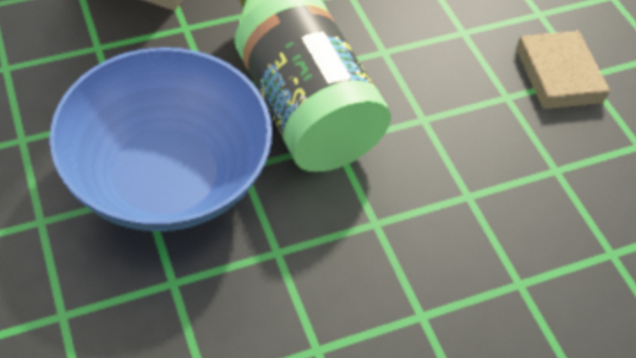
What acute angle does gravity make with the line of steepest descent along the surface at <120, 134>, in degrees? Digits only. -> 51
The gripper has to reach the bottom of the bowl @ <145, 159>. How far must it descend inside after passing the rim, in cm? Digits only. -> 4.0
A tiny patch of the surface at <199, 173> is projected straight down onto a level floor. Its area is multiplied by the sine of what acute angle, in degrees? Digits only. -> 90
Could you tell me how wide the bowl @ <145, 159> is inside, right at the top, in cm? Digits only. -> 11.6
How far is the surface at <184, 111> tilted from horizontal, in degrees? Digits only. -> 43
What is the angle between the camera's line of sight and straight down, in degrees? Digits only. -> 35
